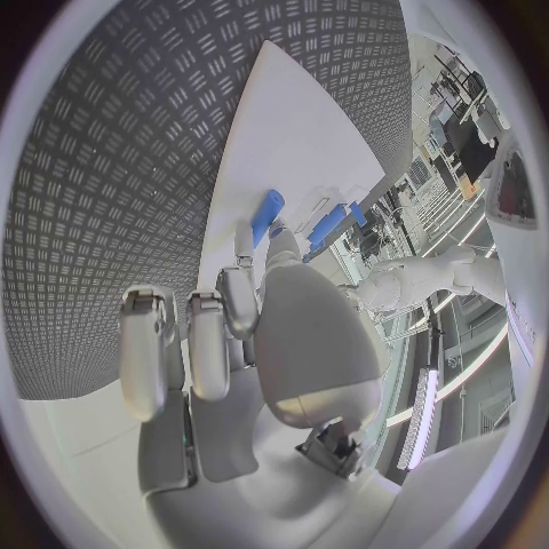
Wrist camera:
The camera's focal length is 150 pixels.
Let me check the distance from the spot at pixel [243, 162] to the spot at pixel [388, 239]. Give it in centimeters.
175.5
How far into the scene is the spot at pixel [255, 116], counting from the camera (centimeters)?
6.0
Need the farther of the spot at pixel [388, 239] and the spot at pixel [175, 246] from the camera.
spot at pixel [388, 239]
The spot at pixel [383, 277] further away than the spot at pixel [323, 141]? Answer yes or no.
Yes
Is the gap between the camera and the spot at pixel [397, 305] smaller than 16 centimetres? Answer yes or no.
No
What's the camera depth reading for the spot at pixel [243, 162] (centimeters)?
8.1
